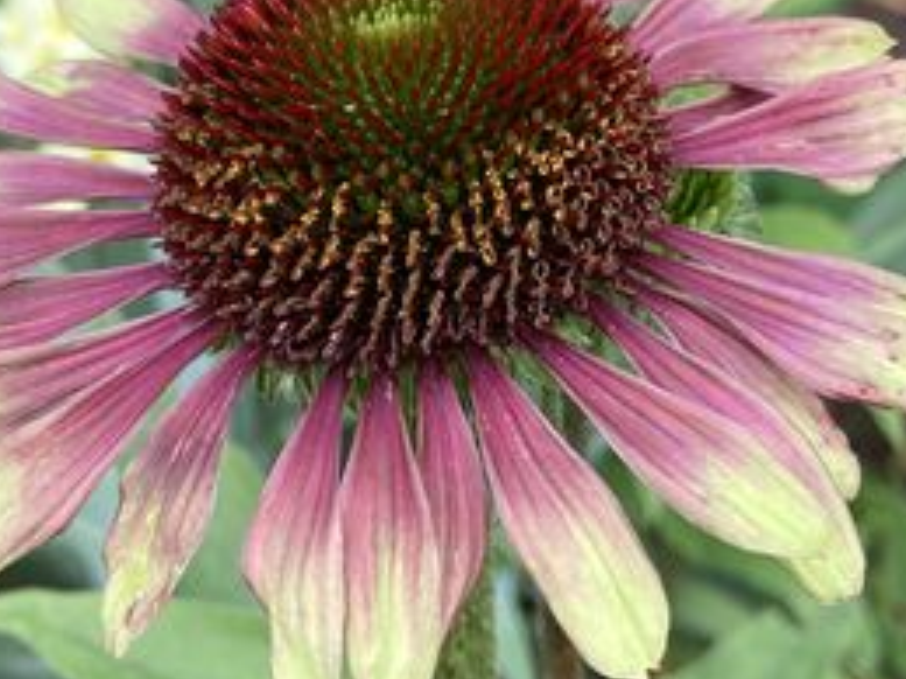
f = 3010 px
Let me know the depth of the dark red cone center seen at [407, 148]. Round it. Use a full sentence. -> The depth of the dark red cone center seen at [407, 148] is 25 cm.
Depth reading at the spot at pixel [676, 162]? Round it. Use a full sentence. -> Measured from the camera, the spot at pixel [676, 162] is 26 cm away.
Give the depth of the spot at pixel [830, 134] relative to the camera. Round it. Use a full sentence. -> The spot at pixel [830, 134] lies at roughly 25 cm from the camera.
dist the drooping petal seen at [302, 561] to the dark red cone center seen at [407, 148]? Round it. Use a full sentence. -> The 3D distance between the drooping petal seen at [302, 561] and the dark red cone center seen at [407, 148] comes to 4 cm.
Estimate depth: the drooping petal seen at [302, 561]. Round it. Use a full sentence. -> The depth of the drooping petal seen at [302, 561] is 24 cm.
Need depth of the spot at pixel [446, 400] from the camera. Round it. Use a full sentence. -> From where the picture was taken, the spot at pixel [446, 400] is about 25 cm away.
Estimate the camera's range to the spot at pixel [578, 103]. Round it. Use a full sentence. -> The spot at pixel [578, 103] has a depth from the camera of 26 cm.
